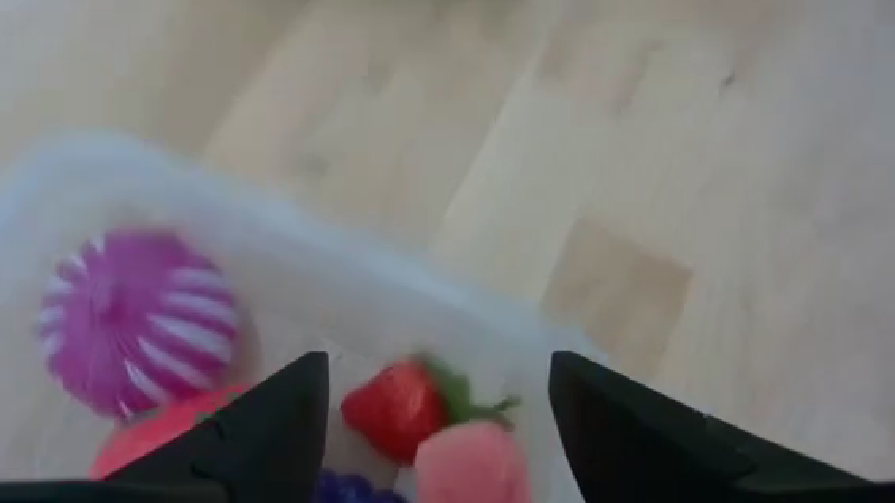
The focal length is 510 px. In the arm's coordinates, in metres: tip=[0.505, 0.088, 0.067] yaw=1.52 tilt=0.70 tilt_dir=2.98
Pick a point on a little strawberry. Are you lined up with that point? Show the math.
Little strawberry: at (399, 407)
Where the gripper would land if lowered vertically: (420, 402)
Error right in the picture ≈ -0.006 m
Error up in the picture ≈ -0.001 m
Picture right, in the arm's axes = (cos(yaw), sin(yaw)) = (cos(1.52), sin(1.52)) = (0.051, 0.999)
Picture up, in the arm's axes = (-sin(yaw), cos(yaw)) = (-0.999, 0.051)
Move = error right × picture right + error up × picture up = -0.006 × (0.051, 0.999) + (-0.001) × (-0.999, 0.051) = (0.001, -0.006) m
Target = tip + move = (0.505, 0.088) + (0.001, -0.006) = (0.506, 0.082) m
Distance to move = √(0.001² + (-0.006)²) = 0.006 m
Lined up (within 0.02 m)? 0.006 < 0.02, so yes
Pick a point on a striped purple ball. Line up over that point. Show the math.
Striped purple ball: at (141, 321)
Where the gripper would land if lowered vertically: (420, 402)
Error right in the picture ≈ -0.075 m
Error up in the picture ≈ 0.017 m
Picture right, in the arm's axes = (cos(yaw), sin(yaw)) = (cos(1.52), sin(1.52)) = (0.051, 0.999)
Picture up, in the arm's axes = (-sin(yaw), cos(yaw)) = (-0.999, 0.051)
Move = error right × picture right + error up × picture up = -0.075 × (0.051, 0.999) + 0.017 × (-0.999, 0.051) = (-0.021, -0.074) m
Target = tip + move = (0.505, 0.088) + (-0.021, -0.074) = (0.484, 0.014) m
Distance to move = √((-0.021)² + (-0.074)²) = 0.077 m
Lined up before moving (within 0.02 m)? 0.077 ≥ 0.02, so no
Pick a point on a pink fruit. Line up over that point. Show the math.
Pink fruit: at (471, 484)
Where the gripper would land if lowered vertically: (420, 402)
Error right in the picture ≈ 0.010 m
Error up in the picture ≈ -0.023 m
Picture right, in the arm's axes = (cos(yaw), sin(yaw)) = (cos(1.52), sin(1.52)) = (0.051, 0.999)
Picture up, in the arm's axes = (-sin(yaw), cos(yaw)) = (-0.999, 0.051)
Move = error right × picture right + error up × picture up = 0.010 × (0.051, 0.999) + (-0.023) × (-0.999, 0.051) = (0.023, 0.009) m
Target = tip + move = (0.505, 0.088) + (0.023, 0.009) = (0.528, 0.097) m
Distance to move = √(0.023² + 0.009²) = 0.025 m
Lined up before moving (within 0.02 m)? 0.025 ≥ 0.02, so no
